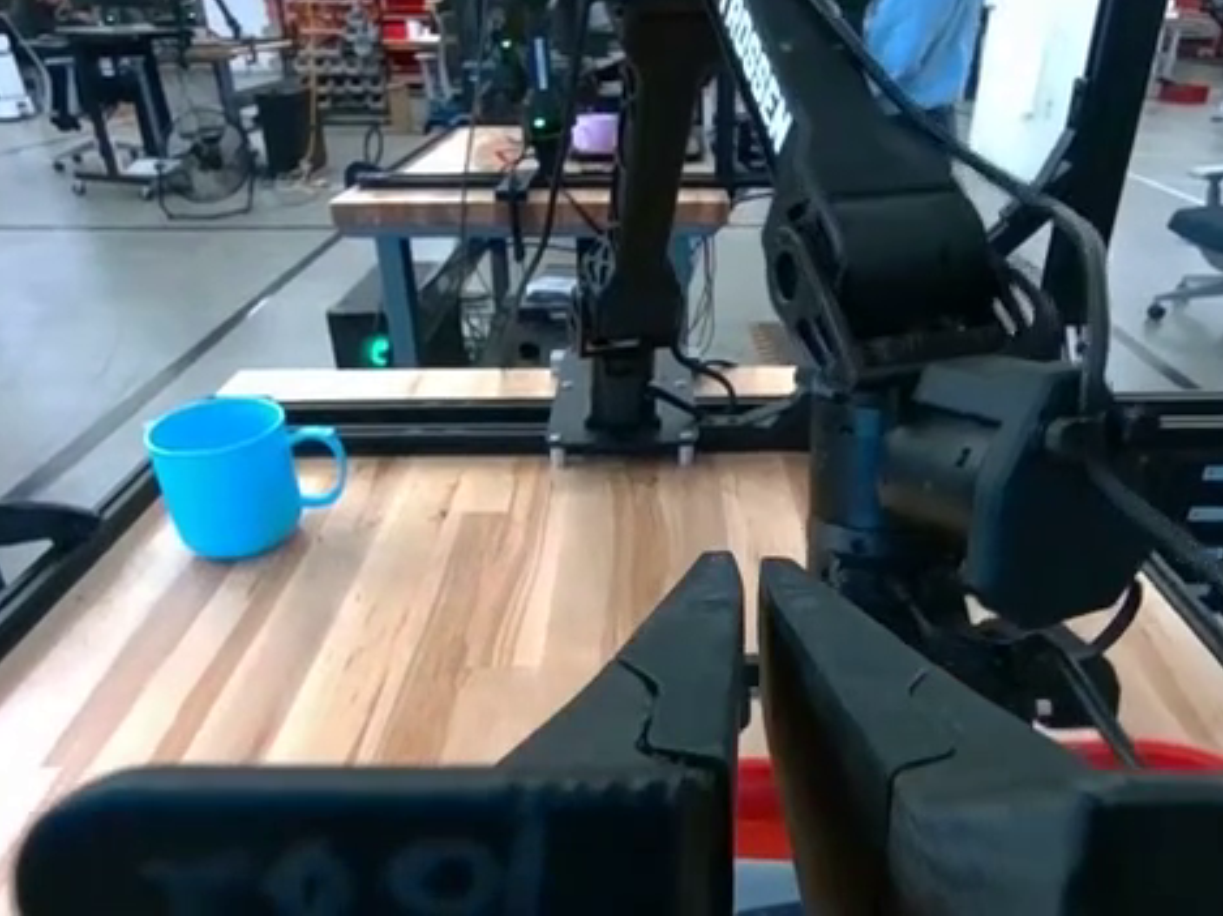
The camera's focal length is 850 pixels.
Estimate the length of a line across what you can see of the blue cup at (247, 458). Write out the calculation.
Real span ≈ 11.0 cm
Endpoints: (228, 399), (277, 545)
Apparent span = sqrt((277 - 228)^2 + (545 - 399)^2) = 154 px
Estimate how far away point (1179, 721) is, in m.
0.455
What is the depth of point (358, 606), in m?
0.542
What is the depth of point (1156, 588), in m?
0.562
